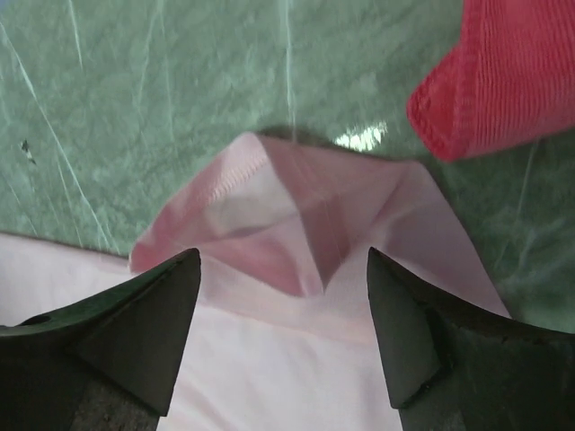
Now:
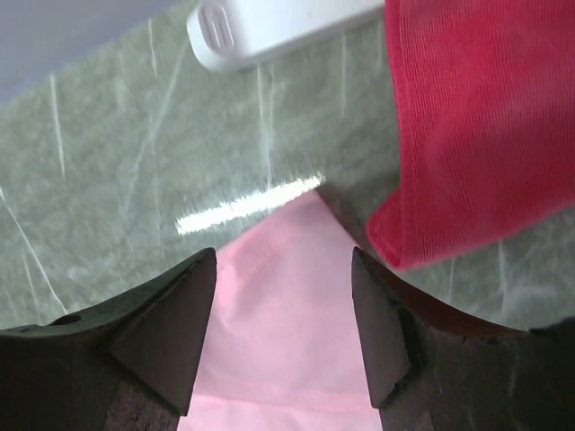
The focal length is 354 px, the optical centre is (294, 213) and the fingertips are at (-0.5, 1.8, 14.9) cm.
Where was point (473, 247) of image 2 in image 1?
[569, 125]
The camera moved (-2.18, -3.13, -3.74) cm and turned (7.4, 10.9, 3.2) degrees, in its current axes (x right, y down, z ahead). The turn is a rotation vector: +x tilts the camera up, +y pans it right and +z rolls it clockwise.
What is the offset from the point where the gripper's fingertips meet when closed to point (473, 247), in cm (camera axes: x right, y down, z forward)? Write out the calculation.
In image 1: (569, 125)
Lens distortion: small
With the camera's turn undone = (569, 125) rotated by (-7.4, -10.9, -3.2) degrees = (466, 168)
Parallax in y = 168 - 247 = -79 px
Pixels from centre = 168 - 213 = -45 px
Depth = (focal length · move down - pixels from centre · move ahead) / parallax = (354 · (-3.13) - (-45) · (-3.74)) / (-79) = (-1108.02 - 168.3) / (-79) = -1276.32 / (-79) = 16.2 cm
Right of the camera = (x - centre x) · depth / focal length = (473 - 294) · 16.2 / 354 = 8.2 cm
Down from the camera = (y - centre y) · depth / focal length = (247 - 213) · 16.2 / 354 = 1.6 cm
From the fingertips = (right, down, depth) - fingertips = (8.2, 1.6, 16.2) - (-0.5, 1.8, 14.9) = (8.7, -0.2, 1.3) cm
Would closing now pinch that exact spot? no
